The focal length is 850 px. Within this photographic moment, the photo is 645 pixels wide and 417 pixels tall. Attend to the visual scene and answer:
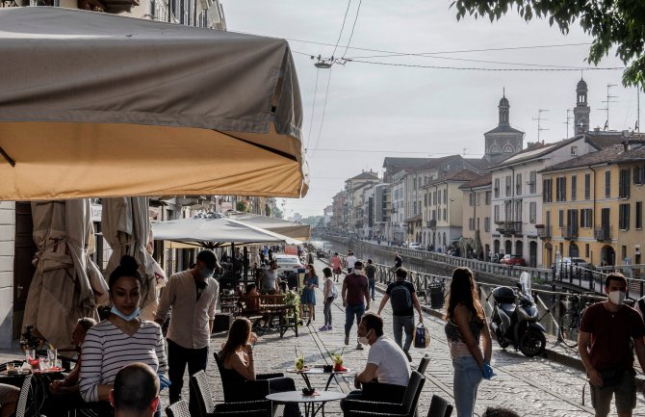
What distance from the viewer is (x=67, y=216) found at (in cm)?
765

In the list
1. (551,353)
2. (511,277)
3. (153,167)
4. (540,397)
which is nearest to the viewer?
(153,167)

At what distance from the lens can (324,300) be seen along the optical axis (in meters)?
19.6

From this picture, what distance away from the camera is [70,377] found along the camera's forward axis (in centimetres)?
612

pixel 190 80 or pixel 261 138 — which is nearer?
pixel 190 80

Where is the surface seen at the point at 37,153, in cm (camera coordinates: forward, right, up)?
(495, -165, 32)

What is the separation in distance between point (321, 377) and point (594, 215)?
1992 inches

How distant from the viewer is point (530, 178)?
238 ft

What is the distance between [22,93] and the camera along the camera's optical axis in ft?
8.66

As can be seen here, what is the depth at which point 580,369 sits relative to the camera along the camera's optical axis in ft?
46.7

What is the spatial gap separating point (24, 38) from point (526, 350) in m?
14.3

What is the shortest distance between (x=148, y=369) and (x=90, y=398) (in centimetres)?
127

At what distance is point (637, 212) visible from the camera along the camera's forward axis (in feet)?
171

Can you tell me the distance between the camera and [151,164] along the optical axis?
5121mm

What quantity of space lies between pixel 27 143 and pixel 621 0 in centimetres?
688

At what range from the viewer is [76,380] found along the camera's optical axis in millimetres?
6121

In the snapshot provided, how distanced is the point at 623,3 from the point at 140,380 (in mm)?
7593

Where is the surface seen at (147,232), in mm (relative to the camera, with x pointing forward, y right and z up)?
(9164, -1873, -258)

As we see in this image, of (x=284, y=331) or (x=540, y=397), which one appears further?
(x=284, y=331)

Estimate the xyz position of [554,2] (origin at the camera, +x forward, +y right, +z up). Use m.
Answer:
(9.16, 2.48, 2.21)

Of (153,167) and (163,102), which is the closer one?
(163,102)

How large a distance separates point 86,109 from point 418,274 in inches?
1151

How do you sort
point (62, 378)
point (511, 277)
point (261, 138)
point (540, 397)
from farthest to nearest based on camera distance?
point (511, 277) → point (540, 397) → point (62, 378) → point (261, 138)
